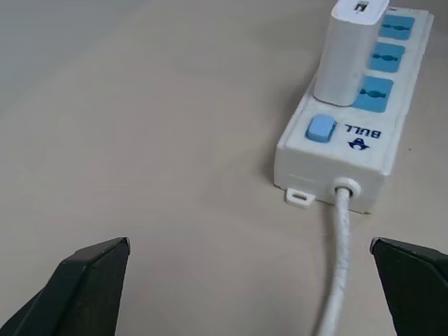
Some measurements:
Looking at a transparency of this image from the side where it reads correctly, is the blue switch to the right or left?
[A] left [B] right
[B]
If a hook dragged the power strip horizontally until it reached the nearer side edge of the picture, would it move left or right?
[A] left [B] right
[B]
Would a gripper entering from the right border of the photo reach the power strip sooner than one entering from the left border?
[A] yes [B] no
[A]
